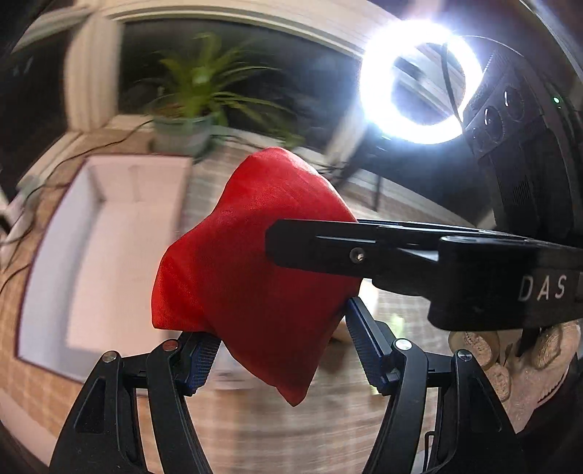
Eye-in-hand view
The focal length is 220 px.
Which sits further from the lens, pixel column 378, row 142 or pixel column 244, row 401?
Pixel column 378, row 142 is further away.

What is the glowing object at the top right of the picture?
It is a white ring-shaped light.

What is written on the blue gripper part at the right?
The gripper part is black, not blue; it reads "DAS".

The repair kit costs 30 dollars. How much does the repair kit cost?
The repair kit costs 30 dollars.

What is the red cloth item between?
The black gripper's jaws

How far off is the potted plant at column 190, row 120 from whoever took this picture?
Somewhere near 271 millimetres.

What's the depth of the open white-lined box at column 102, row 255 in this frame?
Close to 250 millimetres.

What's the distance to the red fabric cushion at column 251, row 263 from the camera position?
About 85 millimetres.

